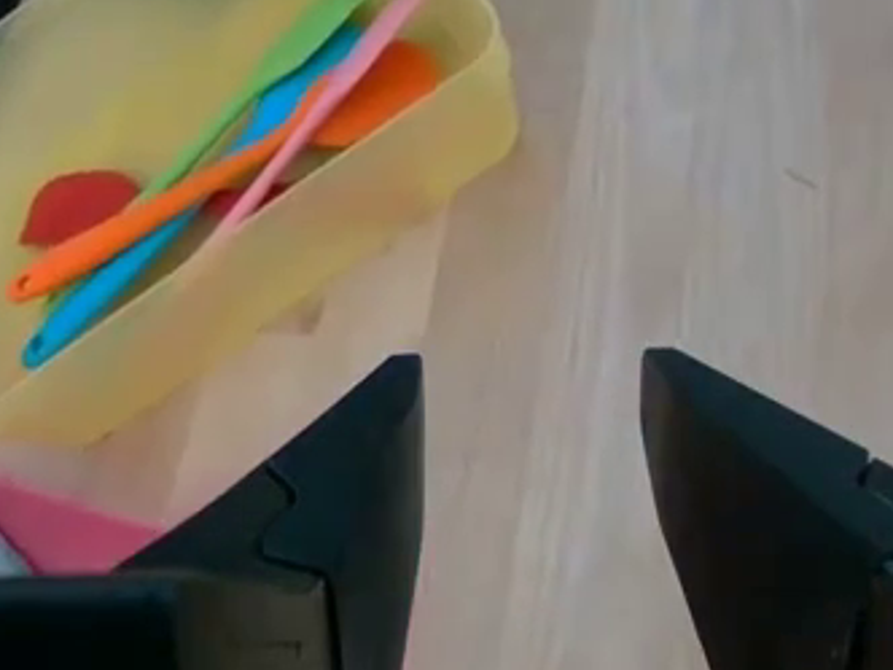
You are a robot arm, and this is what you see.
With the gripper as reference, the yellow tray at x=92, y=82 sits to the left.
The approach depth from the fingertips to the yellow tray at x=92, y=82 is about 335 millimeters.
